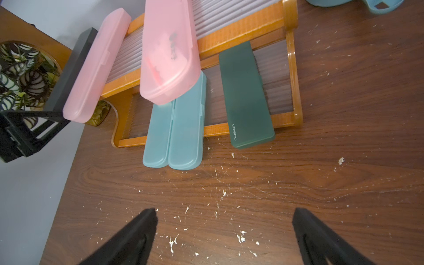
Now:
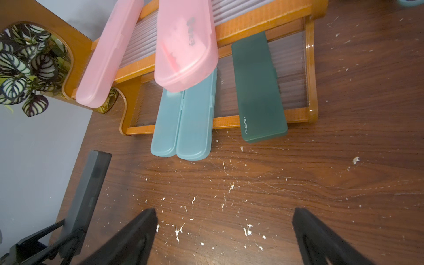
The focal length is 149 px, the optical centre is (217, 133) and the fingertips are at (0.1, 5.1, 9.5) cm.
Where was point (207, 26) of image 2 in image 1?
[189, 40]
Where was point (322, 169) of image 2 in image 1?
[310, 171]
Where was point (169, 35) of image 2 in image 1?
[153, 50]
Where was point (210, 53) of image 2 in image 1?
[192, 66]
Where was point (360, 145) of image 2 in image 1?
[344, 146]
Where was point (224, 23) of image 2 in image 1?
[205, 37]
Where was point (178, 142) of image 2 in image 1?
[170, 152]
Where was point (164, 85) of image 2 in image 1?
[149, 98]
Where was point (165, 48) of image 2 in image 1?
[150, 62]
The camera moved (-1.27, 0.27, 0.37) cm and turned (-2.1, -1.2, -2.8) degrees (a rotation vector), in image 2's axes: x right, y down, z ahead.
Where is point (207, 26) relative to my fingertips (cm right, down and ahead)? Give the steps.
In image 1: (189, 40)
Lens distortion: small, but non-square pixels can throw off triangulation
Depth ≈ 15.1 cm
Right of the camera ≈ -1.0 cm
Down from the camera ≈ -10.1 cm
Offset = (right, down, depth) - fingertips = (-1.0, -10.1, 15.1) - (0.1, 5.1, 9.5) = (-1.1, -15.2, 5.6) cm
Between the fingers? no
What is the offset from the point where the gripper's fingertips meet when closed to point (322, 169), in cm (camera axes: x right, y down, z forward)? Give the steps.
In image 1: (310, 171)
Lens distortion: small
With the camera's turn undone = (310, 171) rotated by (2.1, 1.2, 2.8) degrees = (312, 170)
Shift in x = 312 - 322 = -10 px
Pixels from centre = 312 - 217 = 95 px
Depth = (focal length * move right - pixels from centre * move ahead) / shift = (149 * (-1.27) - 95 * 0.37) / (-10) = (-189.23 - 35.15) / (-10) = -224.38 / (-10) = 22.4 cm
Right of the camera ≈ 15.7 cm
Down from the camera ≈ 5.2 cm
Offset = (right, down, depth) - fingertips = (15.7, 5.2, 22.4) - (0.1, 5.1, 9.5) = (15.6, 0.1, 12.9) cm
Between the fingers? no
